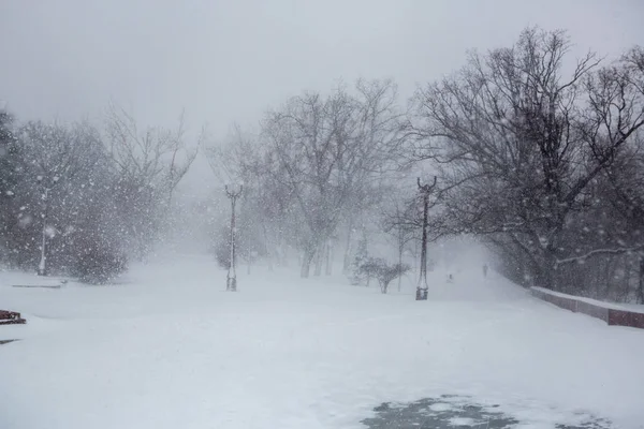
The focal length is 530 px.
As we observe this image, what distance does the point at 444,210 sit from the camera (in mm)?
23156

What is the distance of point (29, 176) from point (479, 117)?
32632 mm

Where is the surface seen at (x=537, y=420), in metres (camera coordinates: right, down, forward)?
(2.78, 2.67, 6.88)

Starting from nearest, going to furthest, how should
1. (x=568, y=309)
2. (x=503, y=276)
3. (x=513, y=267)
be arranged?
(x=568, y=309) < (x=513, y=267) < (x=503, y=276)

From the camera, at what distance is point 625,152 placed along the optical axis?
25.1 meters

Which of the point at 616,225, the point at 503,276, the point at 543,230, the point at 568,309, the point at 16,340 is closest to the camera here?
the point at 16,340

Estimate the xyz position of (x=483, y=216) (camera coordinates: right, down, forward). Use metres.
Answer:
(6.54, 0.07, 21.56)

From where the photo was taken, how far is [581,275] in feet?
104

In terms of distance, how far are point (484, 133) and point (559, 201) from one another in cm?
497

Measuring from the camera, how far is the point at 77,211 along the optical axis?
35.9 metres

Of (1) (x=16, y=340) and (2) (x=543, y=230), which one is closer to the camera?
(1) (x=16, y=340)

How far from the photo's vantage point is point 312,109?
36.0 metres

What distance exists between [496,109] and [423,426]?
741 inches

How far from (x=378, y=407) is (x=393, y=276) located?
81.3ft

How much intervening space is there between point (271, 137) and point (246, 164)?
283 centimetres

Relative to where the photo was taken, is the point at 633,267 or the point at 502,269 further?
the point at 502,269

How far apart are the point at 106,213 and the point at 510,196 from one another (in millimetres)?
32539

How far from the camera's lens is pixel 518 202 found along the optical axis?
21.2 m

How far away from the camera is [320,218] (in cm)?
3631

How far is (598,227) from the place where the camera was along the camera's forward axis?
89.6 feet

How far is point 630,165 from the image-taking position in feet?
74.5

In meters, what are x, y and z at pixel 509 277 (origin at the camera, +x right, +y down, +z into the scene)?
(15.95, 5.35, 45.38)

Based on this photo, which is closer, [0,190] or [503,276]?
[0,190]
